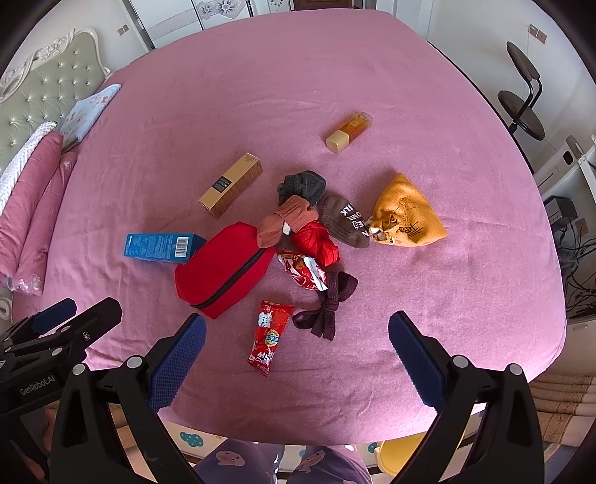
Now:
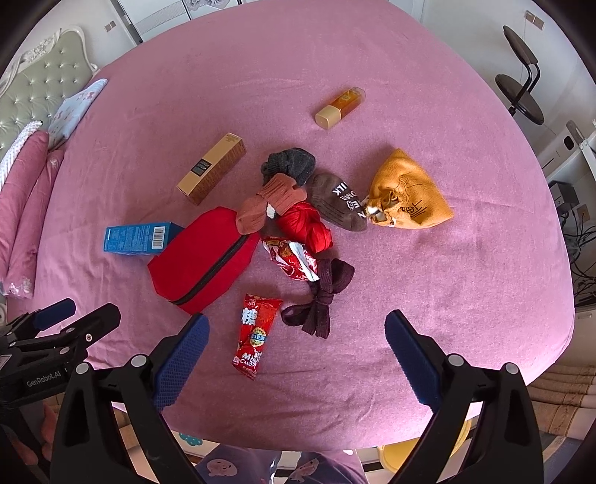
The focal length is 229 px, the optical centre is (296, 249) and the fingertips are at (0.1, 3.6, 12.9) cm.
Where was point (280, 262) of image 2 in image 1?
[294, 274]
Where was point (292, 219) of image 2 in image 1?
[305, 236]
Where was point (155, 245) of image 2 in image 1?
[178, 253]
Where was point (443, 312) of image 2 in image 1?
[435, 320]
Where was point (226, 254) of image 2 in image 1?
[245, 264]
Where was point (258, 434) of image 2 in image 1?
[267, 426]
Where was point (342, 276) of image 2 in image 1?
[346, 287]
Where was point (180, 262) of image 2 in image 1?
[204, 271]
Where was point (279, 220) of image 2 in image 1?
[293, 237]
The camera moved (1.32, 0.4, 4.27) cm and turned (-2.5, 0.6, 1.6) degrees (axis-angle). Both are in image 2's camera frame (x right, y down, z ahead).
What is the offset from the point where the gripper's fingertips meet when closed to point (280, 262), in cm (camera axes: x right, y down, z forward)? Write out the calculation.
Same point in image 1: (294, 274)
Lens distortion: small
Without the rotation = (294, 274) rotated by (2.5, -0.6, -1.6) degrees = (292, 264)
Shift in x = 292 − 280 = 12 px
Pixels from centre = 292 − 296 = -4 px
Depth = (focal length × move right − pixels from centre × move ahead) / shift = (229 × 1.32 − (-4) × 4.27) / 12 = (302.28 − (-17.08)) / 12 = 319.36 / 12 = 26.6 cm
Right of the camera = (x − centre x) × depth / focal length = (280 − 296) × 26.6 / 229 = -1.9 cm
Down from the camera = (y − centre y) × depth / focal length = (262 − 249) × 26.6 / 229 = 1.5 cm
From the fingertips = (right, down, depth) − fingertips = (-1.9, 1.5, 26.6) − (0.1, 3.6, 12.9) = (-2.0, -2.1, 13.7) cm
Between the fingers? no
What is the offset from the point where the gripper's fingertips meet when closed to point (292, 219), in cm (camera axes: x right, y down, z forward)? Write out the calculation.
Same point in image 1: (305, 236)
Lens distortion: small
Without the rotation = (305, 236) rotated by (2.5, -0.6, -1.6) degrees = (302, 226)
Shift in x = 302 − 292 = 10 px
Pixels from centre = 302 − 296 = 6 px
Depth = (focal length × move right − pixels from centre × move ahead) / shift = (229 × 1.32 − 6 × 4.27) / 10 = (302.28 − 25.62) / 10 = 276.66 / 10 = 27.7 cm
Right of the camera = (x − centre x) × depth / focal length = (292 − 296) × 27.7 / 229 = -0.5 cm
Down from the camera = (y − centre y) × depth / focal length = (219 − 249) × 27.7 / 229 = -3.6 cm
From the fingertips = (right, down, depth) − fingertips = (-0.5, -3.6, 27.7) − (0.1, 3.6, 12.9) = (-0.6, -7.2, 14.8) cm
Between the fingers? no
